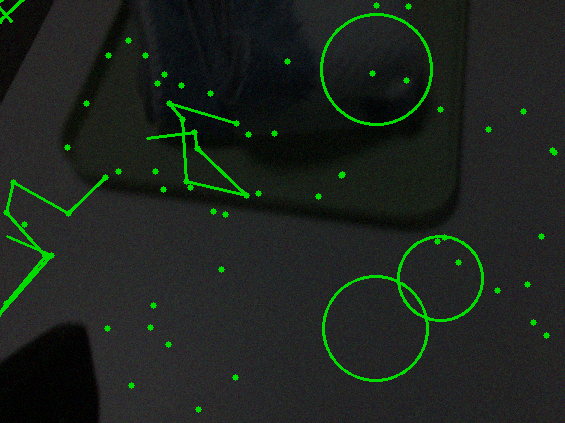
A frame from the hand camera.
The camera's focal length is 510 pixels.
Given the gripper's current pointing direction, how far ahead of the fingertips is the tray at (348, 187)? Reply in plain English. Only counting the approach direction, the tray at (348, 187) is forward of the fingertip plane by 23 centimeters.
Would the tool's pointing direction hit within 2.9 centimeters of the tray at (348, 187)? nope
